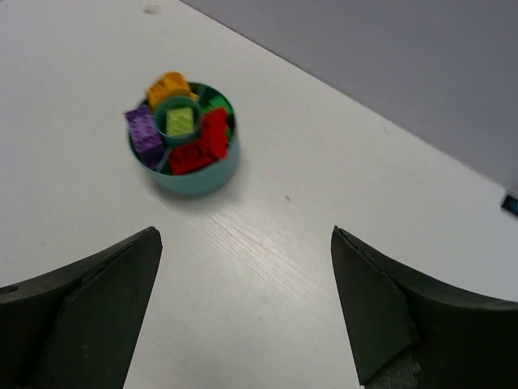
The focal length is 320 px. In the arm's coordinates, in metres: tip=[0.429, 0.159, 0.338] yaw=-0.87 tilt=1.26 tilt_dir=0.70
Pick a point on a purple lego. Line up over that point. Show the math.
Purple lego: at (144, 135)
Spot straight below the gripper: (254, 294)
Offset right in the picture ≈ -0.141 m
Offset up in the picture ≈ 0.183 m
Picture right, in the arm's axes = (cos(yaw), sin(yaw)) = (cos(-0.87), sin(-0.87)) = (0.645, -0.764)
Picture up, in the arm's axes = (-sin(yaw), cos(yaw)) = (0.764, 0.645)
Move = offset right × picture right + offset up × picture up = -0.141 × (0.645, -0.764) + 0.183 × (0.764, 0.645) = (0.049, 0.226) m
Target = tip + move = (0.429, 0.159) + (0.049, 0.226) = (0.478, 0.385) m
Distance to move = √(0.049² + 0.226²) = 0.231 m
Lined up before moving (within 0.02 m)? 0.231 ≥ 0.02, so no
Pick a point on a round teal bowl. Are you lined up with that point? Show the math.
Round teal bowl: at (200, 182)
Spot straight below the gripper: (254, 294)
Offset right in the picture ≈ -0.075 m
Offset up in the picture ≈ 0.141 m
Picture right, in the arm's axes = (cos(yaw), sin(yaw)) = (cos(-0.87), sin(-0.87)) = (0.645, -0.764)
Picture up, in the arm's axes = (-sin(yaw), cos(yaw)) = (0.764, 0.645)
Move = offset right × picture right + offset up × picture up = -0.075 × (0.645, -0.764) + 0.141 × (0.764, 0.645) = (0.059, 0.148) m
Target = tip + move = (0.429, 0.159) + (0.059, 0.148) = (0.488, 0.307) m
Distance to move = √(0.059² + 0.148²) = 0.159 m
Lined up (within 0.02 m)? 0.159 ≥ 0.02, so no
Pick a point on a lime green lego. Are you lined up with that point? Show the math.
Lime green lego: at (180, 117)
Spot straight below the gripper: (254, 294)
Offset right in the picture ≈ -0.099 m
Offset up in the picture ≈ 0.216 m
Picture right, in the arm's axes = (cos(yaw), sin(yaw)) = (cos(-0.87), sin(-0.87)) = (0.645, -0.764)
Picture up, in the arm's axes = (-sin(yaw), cos(yaw)) = (0.764, 0.645)
Move = offset right × picture right + offset up × picture up = -0.099 × (0.645, -0.764) + 0.216 × (0.764, 0.645) = (0.101, 0.215) m
Target = tip + move = (0.429, 0.159) + (0.101, 0.215) = (0.530, 0.374) m
Distance to move = √(0.101² + 0.215²) = 0.238 m
Lined up (within 0.02 m)? 0.238 ≥ 0.02, so no
